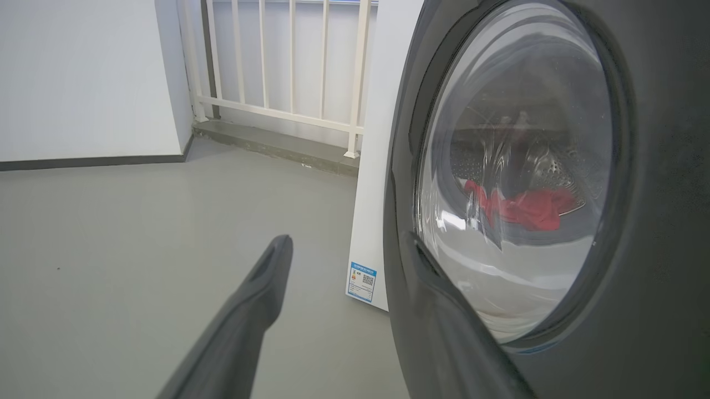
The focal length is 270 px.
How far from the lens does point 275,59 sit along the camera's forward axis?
4.028 feet

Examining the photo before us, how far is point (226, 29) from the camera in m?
1.251

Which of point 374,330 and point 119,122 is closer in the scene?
point 374,330

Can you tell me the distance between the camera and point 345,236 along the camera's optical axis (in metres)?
0.899

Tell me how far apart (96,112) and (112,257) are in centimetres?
82.4

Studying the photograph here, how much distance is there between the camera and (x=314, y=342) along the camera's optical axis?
565 millimetres

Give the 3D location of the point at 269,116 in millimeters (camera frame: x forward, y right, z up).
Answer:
(1363, -420, 387)

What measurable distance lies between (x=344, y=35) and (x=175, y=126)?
880mm

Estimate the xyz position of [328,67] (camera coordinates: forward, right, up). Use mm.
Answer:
(1160, -109, 539)

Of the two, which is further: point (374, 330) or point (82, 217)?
point (82, 217)

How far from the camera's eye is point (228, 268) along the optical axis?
28.45 inches

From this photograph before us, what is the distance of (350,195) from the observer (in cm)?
115.7

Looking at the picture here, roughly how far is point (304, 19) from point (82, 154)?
1.154 metres

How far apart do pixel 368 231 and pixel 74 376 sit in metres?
0.589

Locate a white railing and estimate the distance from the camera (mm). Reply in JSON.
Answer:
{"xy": [278, 114], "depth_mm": 1330}

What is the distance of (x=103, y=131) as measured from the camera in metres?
1.168

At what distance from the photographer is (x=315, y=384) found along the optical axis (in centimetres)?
49.1

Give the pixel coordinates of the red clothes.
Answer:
(527, 208)
